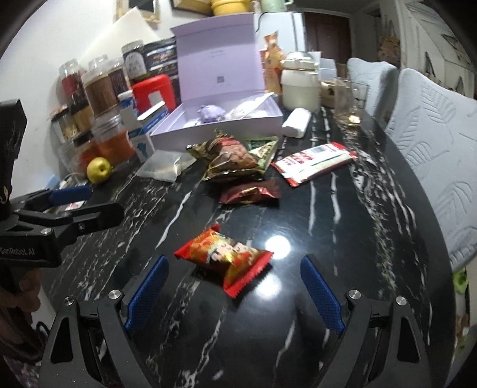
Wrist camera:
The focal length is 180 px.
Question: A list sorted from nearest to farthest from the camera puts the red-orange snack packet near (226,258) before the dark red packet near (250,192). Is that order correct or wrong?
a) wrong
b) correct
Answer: b

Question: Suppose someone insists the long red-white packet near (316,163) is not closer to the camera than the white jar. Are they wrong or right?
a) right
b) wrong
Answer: b

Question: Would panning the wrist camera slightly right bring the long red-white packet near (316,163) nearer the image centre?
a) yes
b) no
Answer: a

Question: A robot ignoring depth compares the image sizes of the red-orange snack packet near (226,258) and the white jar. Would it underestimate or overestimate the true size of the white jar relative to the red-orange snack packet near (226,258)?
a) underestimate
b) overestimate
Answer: a

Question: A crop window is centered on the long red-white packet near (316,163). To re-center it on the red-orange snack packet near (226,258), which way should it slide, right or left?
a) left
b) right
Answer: a

